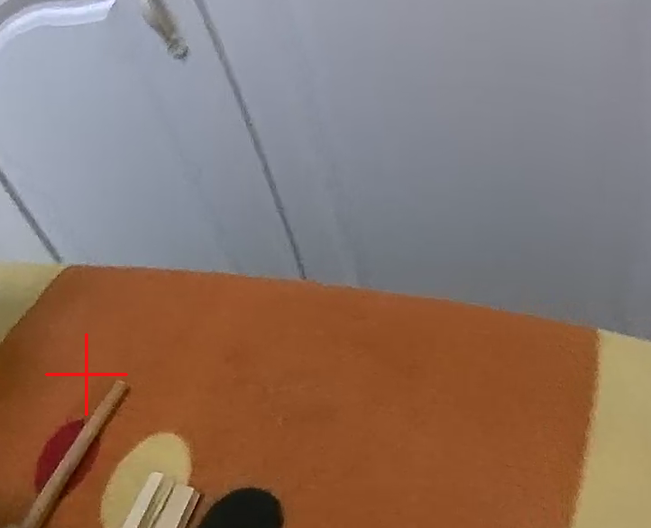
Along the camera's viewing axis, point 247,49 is 47.4 centimeters out.
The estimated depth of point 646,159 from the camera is 38.2 centimeters.
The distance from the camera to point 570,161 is 42.0 centimeters.
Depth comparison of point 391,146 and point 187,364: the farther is point 391,146.
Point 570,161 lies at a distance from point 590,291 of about 13.8 centimeters.
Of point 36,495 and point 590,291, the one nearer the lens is point 36,495.
